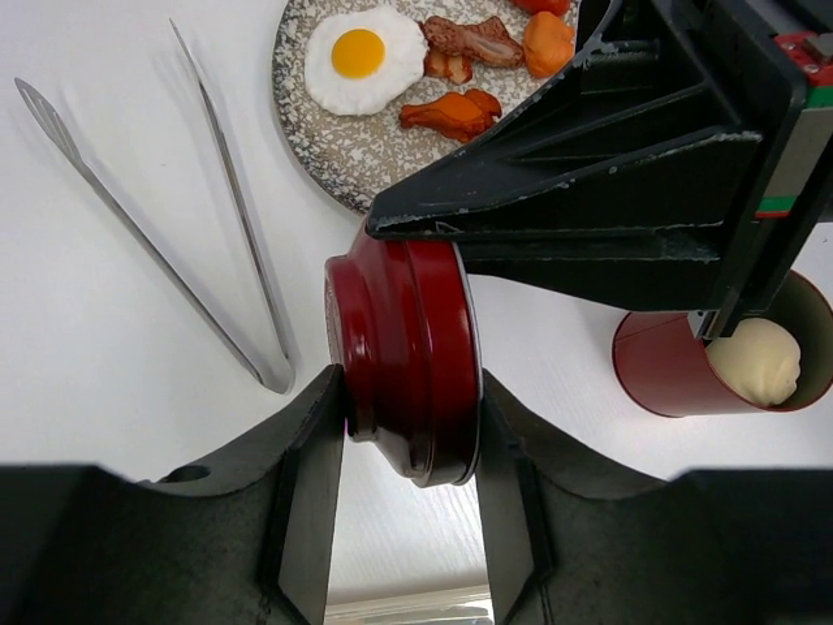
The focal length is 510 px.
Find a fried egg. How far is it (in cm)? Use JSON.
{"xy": [354, 55], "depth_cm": 36.6}
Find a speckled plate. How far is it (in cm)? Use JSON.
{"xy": [313, 130], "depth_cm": 36.6}
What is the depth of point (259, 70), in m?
0.382
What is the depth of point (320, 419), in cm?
10.5
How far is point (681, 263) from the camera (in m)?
0.115
